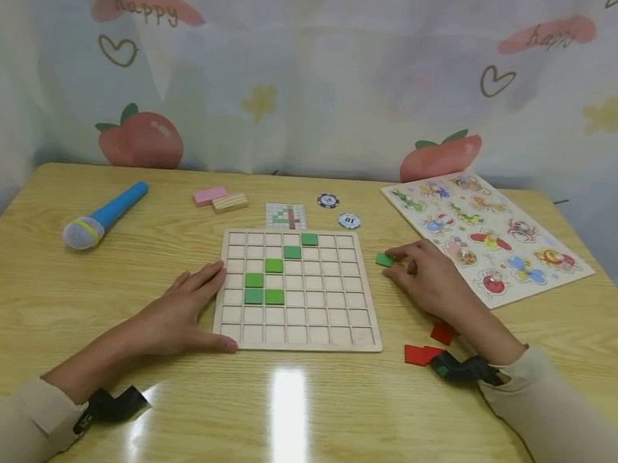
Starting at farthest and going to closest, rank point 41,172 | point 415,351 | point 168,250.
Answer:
1. point 41,172
2. point 168,250
3. point 415,351

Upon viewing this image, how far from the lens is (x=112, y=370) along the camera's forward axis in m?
0.36

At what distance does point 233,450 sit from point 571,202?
803mm

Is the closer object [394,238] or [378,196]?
[394,238]

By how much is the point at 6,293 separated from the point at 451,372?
59.3 cm

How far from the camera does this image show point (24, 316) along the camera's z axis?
0.43 m

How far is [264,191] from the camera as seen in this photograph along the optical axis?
0.67 m

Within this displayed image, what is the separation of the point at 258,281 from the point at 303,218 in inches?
6.40

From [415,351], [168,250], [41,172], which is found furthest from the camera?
[41,172]

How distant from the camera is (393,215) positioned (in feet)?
2.21

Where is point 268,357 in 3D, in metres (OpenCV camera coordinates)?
(-0.052, 0.177, 0.458)

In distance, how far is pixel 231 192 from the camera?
650 mm

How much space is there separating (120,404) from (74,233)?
0.28 m

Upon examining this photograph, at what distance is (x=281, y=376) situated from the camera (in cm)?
44.3

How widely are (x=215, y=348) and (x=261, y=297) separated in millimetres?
106

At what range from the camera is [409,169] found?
2.484 feet

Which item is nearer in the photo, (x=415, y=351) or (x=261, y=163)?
(x=415, y=351)

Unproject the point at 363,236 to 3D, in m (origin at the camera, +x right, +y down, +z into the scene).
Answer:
(0.091, 0.010, 0.633)

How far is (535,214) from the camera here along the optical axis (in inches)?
28.69

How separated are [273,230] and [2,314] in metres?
0.40

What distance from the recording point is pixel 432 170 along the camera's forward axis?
772 mm

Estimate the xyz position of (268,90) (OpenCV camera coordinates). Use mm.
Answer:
(-65, -250, 576)

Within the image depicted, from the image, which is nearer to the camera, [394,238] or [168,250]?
[168,250]
